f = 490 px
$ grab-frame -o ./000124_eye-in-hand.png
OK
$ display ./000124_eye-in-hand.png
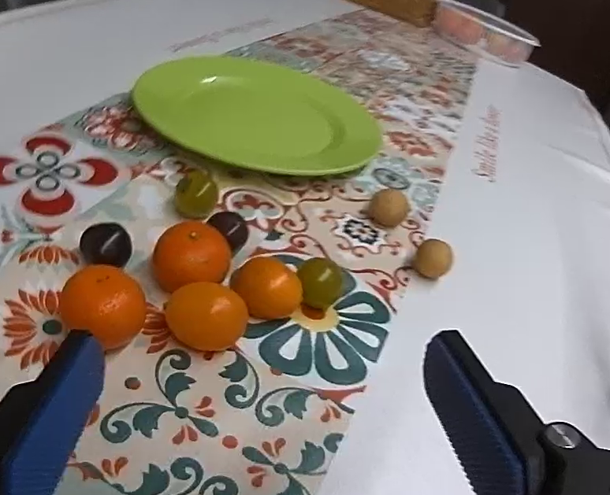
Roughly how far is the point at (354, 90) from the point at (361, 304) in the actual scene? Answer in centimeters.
Roughly 34.9cm.
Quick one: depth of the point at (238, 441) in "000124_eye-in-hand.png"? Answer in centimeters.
It's about 19.6cm away.
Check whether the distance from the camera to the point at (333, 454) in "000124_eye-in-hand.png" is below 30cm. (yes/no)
yes
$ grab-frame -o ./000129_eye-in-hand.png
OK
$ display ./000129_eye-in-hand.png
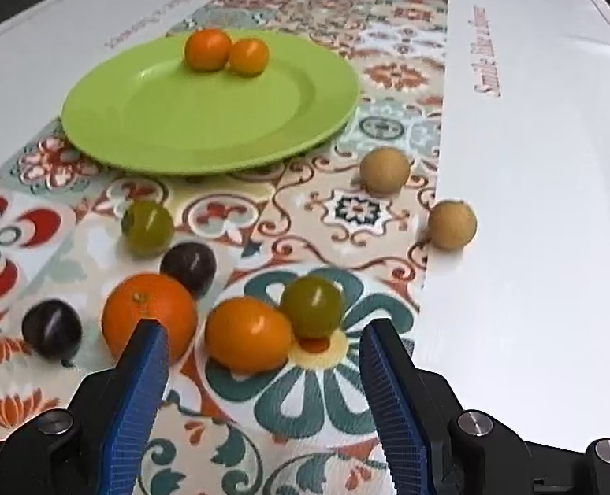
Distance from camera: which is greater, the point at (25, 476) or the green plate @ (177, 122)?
That's the green plate @ (177, 122).
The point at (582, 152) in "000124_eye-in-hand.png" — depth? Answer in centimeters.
Roughly 64.9cm.
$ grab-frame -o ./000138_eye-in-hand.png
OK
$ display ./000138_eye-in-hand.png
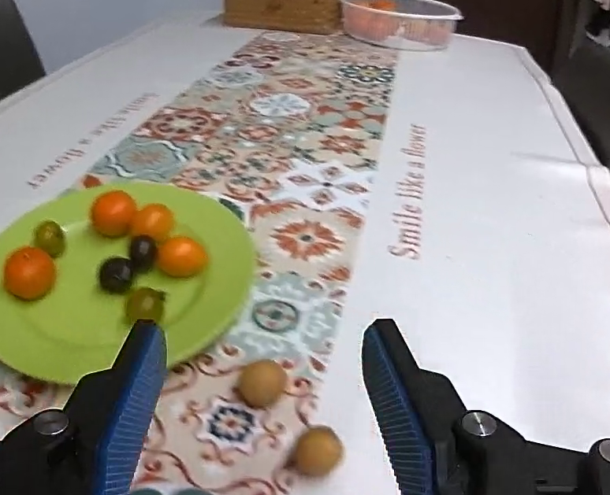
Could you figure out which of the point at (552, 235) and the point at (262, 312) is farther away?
Looks like the point at (552, 235).
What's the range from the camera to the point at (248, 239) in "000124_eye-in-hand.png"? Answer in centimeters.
I'd estimate 29.9cm.
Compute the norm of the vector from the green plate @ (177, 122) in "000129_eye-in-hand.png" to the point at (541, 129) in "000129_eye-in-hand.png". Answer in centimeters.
About 27.9cm.
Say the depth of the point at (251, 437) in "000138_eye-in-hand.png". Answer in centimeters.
The point at (251, 437) in "000138_eye-in-hand.png" sits about 26.0cm away.
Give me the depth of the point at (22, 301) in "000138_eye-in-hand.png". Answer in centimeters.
31.2cm, roughly.
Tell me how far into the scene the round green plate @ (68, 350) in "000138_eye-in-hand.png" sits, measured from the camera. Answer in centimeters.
Its depth is about 27.9cm.
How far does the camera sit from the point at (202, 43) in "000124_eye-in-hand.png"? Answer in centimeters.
About 56.3cm from the camera.
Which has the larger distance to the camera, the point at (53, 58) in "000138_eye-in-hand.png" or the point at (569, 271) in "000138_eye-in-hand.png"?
My answer is the point at (53, 58) in "000138_eye-in-hand.png".
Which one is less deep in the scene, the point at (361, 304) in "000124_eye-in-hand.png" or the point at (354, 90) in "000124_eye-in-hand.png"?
The nearer one is the point at (361, 304) in "000124_eye-in-hand.png".
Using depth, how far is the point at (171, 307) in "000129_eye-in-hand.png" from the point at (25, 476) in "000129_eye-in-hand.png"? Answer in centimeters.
It comes to 12.7cm.
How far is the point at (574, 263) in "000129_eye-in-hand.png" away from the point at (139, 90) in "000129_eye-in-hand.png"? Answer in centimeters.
About 33.6cm, straight-line.
